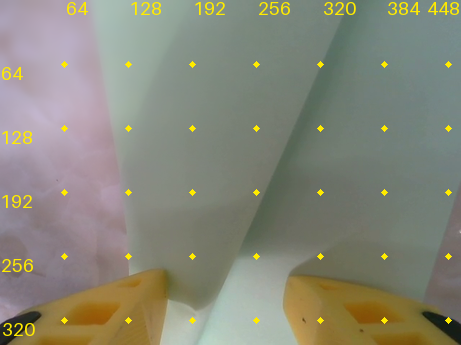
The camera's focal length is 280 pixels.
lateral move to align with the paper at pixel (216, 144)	left: 5mm
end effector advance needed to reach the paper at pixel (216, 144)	8mm
